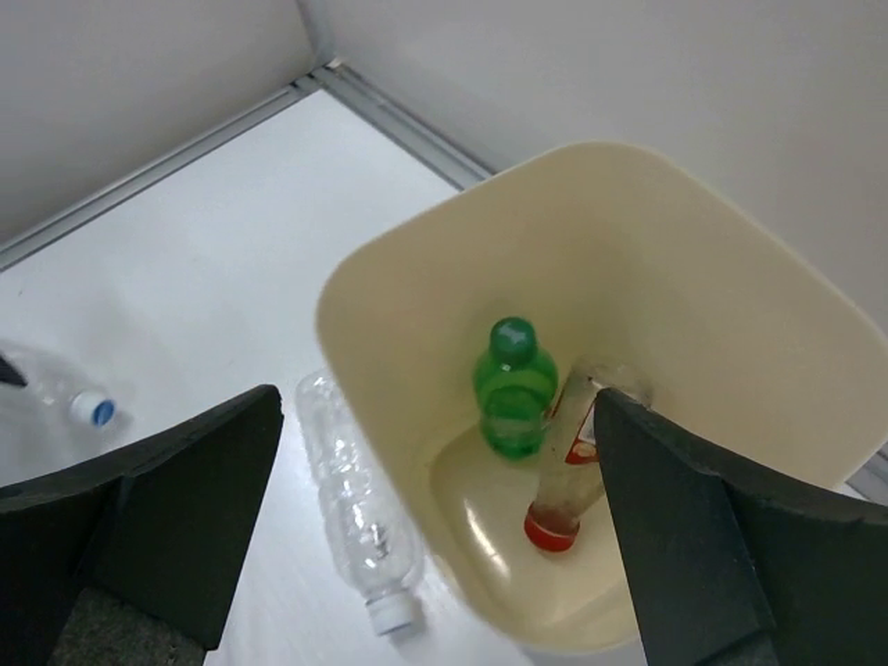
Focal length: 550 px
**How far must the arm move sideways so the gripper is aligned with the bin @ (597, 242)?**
9 centimetres to the right to line up with the bin.

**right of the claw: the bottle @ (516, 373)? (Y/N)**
Y

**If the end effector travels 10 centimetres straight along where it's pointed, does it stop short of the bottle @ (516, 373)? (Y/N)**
Y

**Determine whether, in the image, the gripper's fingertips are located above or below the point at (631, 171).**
The gripper's fingertips appear below the point at (631, 171) in the image.

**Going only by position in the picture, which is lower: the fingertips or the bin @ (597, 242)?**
The fingertips are lower in the picture.

